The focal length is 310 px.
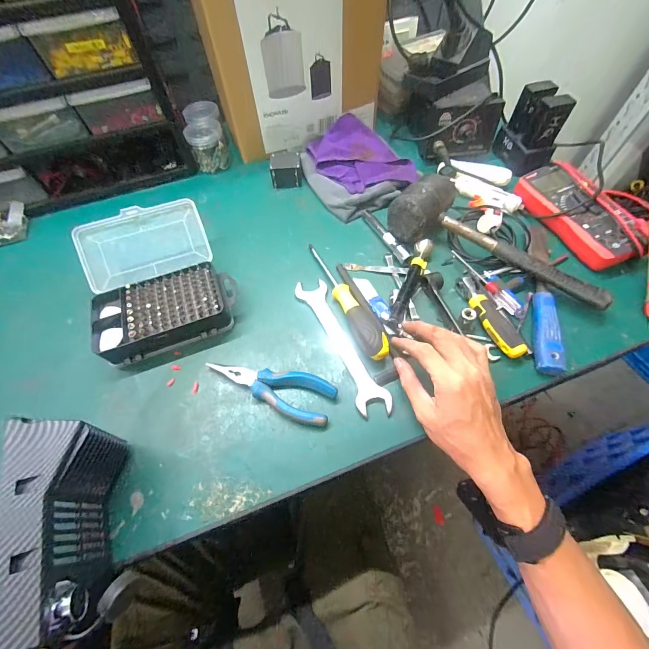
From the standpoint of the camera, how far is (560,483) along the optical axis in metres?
0.79

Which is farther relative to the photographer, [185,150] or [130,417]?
[185,150]

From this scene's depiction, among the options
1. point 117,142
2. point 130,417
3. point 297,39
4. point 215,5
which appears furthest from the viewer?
point 117,142

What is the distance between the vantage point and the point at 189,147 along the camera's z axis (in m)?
0.55

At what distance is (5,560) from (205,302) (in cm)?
26.4

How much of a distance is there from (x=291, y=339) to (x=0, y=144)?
0.53 metres

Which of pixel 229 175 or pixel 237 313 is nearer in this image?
pixel 237 313

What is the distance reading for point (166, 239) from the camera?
0.44 metres

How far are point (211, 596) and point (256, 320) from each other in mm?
512

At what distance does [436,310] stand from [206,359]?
30.3 centimetres

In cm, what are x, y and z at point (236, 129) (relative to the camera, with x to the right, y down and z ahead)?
(-15.2, -33.8, 54.3)

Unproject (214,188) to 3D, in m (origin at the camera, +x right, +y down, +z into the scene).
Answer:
(-0.194, -0.240, 0.555)

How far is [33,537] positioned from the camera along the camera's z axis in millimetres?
225

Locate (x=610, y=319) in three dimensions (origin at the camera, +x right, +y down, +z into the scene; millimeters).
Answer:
(387, -6, 425)

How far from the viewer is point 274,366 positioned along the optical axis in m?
0.38

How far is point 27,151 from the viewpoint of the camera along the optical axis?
48.7 cm

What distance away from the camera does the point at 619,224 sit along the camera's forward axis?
16.57 inches

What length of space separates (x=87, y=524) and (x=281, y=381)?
211mm

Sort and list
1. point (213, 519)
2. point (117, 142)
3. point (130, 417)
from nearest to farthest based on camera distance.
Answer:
point (213, 519) → point (130, 417) → point (117, 142)

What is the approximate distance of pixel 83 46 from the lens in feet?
1.34

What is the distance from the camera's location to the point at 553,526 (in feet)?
0.95

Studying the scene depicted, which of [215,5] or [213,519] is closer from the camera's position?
[213,519]

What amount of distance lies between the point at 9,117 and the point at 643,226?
881 mm
